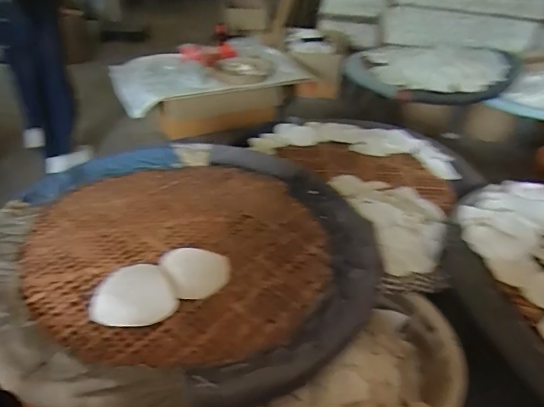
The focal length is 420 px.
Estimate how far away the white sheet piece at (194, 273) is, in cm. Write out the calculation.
Opposite edges: (159, 265), (230, 265)
Real size: about 15.7 cm
Apparent size = 230 - 159 = 71 px
Depth = focal length * real size / apparent size = 420 * 15.7 / 71 = 92.9 cm
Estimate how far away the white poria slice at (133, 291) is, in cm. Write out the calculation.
Opposite edges: (89, 302), (179, 302)
Real size: about 18.3 cm
Apparent size = 179 - 89 = 90 px
Depth = focal length * real size / apparent size = 420 * 18.3 / 90 = 85.4 cm
